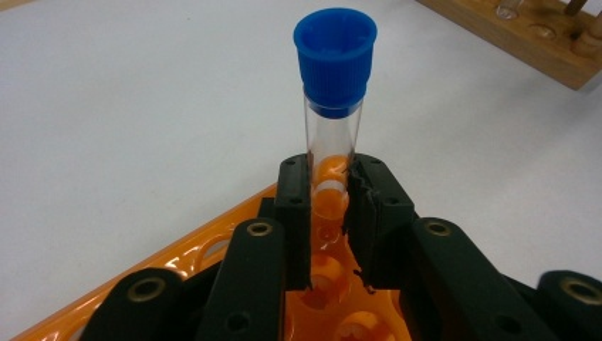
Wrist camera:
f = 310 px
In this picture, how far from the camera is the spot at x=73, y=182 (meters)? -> 0.177 m
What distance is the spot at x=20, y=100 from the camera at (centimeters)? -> 21.1 cm
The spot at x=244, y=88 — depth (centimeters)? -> 21.6 cm
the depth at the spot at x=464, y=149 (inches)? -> 7.4 in
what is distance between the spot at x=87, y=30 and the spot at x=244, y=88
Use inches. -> 6.0 in
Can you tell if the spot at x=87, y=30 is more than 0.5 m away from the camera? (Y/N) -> N
